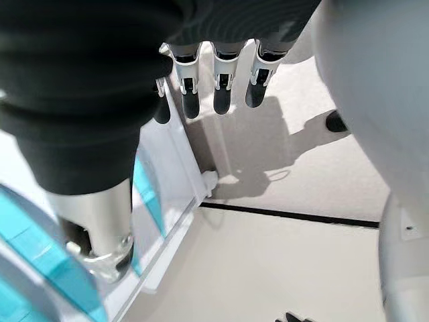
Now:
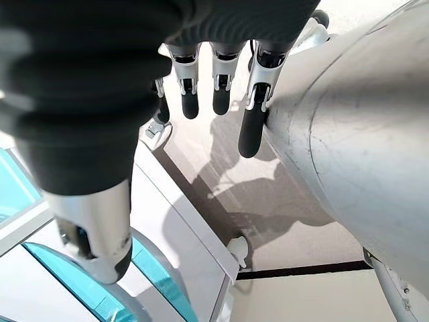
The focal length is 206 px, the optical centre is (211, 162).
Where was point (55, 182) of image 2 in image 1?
on the gripper
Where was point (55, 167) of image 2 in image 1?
on the gripper
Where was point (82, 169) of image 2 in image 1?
on the gripper
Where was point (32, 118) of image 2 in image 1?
on the gripper
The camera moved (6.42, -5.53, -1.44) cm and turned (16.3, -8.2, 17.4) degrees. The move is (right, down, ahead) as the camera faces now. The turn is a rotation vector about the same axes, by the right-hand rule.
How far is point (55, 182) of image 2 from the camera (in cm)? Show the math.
Match in image 1: it moves with the camera, so can't triangulate
Depth ≈ 4.8 cm
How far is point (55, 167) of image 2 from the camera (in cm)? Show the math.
Match in image 1: it moves with the camera, so can't triangulate
Depth ≈ 4.6 cm
